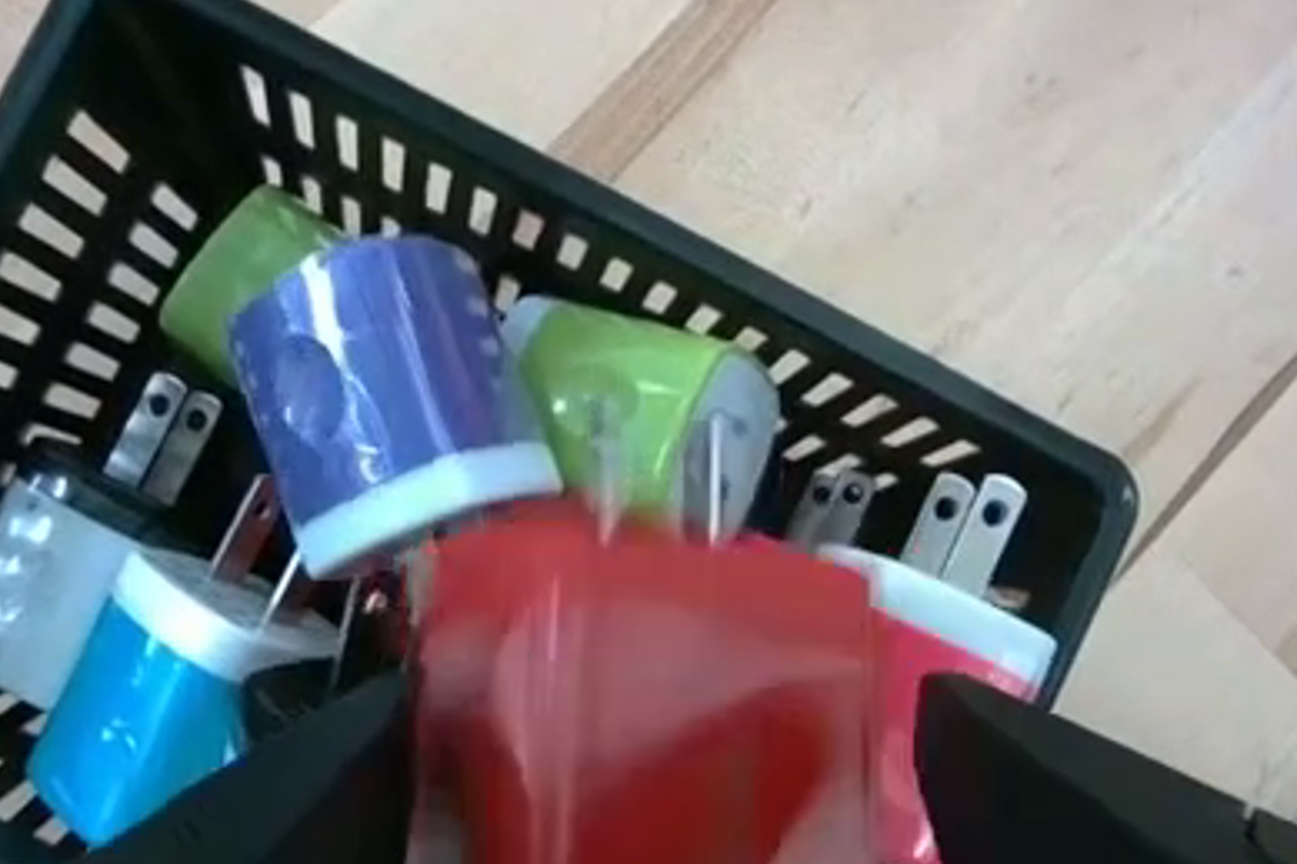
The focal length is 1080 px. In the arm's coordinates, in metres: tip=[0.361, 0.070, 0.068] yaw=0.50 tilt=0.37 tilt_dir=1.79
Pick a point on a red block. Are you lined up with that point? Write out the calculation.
Red block: at (651, 765)
Spot straight below the gripper: (676, 713)
Gap right in the image ≈ -0.005 m
Gap up in the image ≈ -0.002 m
Image right, in the arm's axes = (cos(yaw), sin(yaw)) = (cos(0.50), sin(0.50)) = (0.878, 0.479)
Image up, in the arm's axes = (-sin(yaw), cos(yaw)) = (-0.479, 0.878)
Move = gap right × image right + gap up × image up = -0.005 × (0.878, 0.479) + (-0.002) × (-0.479, 0.878) = (-0.003, -0.004) m
Target = tip + move = (0.361, 0.070) + (-0.003, -0.004) = (0.358, 0.066) m
Distance to move = √((-0.003)² + (-0.004)²) = 0.005 m
Lined up (within 0.02 m)? 0.005 < 0.02, so yes
